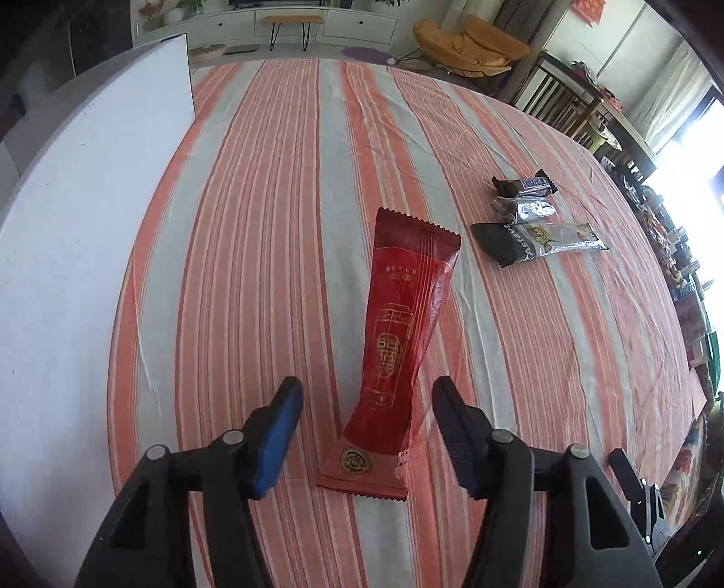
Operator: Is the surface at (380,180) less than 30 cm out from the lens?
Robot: yes
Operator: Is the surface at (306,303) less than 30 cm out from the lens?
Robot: yes
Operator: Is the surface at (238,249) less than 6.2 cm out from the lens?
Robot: no
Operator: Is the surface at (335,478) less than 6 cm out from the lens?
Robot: no
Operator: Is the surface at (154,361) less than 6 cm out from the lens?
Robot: no
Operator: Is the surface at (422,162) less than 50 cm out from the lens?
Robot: yes
